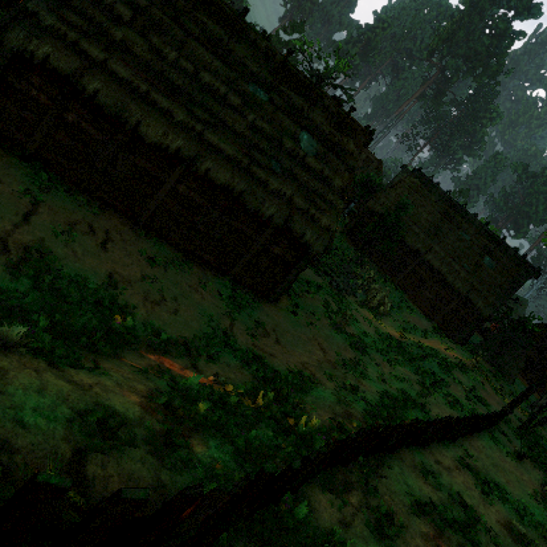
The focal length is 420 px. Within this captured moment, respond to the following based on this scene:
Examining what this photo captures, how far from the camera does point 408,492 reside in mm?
10592

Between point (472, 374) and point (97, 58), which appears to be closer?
point (97, 58)

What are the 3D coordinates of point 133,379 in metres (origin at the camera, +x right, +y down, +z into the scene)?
(-2.52, 1.86, 8.26)

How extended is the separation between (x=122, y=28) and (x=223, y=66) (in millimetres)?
3437

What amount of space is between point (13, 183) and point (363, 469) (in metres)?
11.9

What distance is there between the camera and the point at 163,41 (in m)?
13.6

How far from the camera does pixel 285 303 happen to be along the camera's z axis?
61.2ft

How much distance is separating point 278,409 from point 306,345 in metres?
6.26

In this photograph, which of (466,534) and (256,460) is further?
(466,534)

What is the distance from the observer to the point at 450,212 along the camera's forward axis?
33.0 meters

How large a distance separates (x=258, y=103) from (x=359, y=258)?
728 inches

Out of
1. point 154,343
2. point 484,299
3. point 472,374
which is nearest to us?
point 154,343

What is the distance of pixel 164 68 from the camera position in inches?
531

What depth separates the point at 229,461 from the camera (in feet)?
23.0

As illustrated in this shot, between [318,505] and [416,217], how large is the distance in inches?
1109

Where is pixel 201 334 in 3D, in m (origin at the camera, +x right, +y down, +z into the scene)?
(-2.05, 1.71, 13.04)

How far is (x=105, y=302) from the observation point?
11.2 m

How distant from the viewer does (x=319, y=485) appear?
8.42m

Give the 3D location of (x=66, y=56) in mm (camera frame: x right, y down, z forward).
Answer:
(-5922, -6304, 11991)

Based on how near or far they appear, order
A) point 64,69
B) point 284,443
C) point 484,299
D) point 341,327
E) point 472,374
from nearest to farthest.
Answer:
point 284,443
point 64,69
point 341,327
point 472,374
point 484,299

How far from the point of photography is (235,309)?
50.4ft

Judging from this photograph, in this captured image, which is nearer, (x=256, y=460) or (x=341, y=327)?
(x=256, y=460)

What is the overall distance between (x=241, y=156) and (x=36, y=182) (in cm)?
635
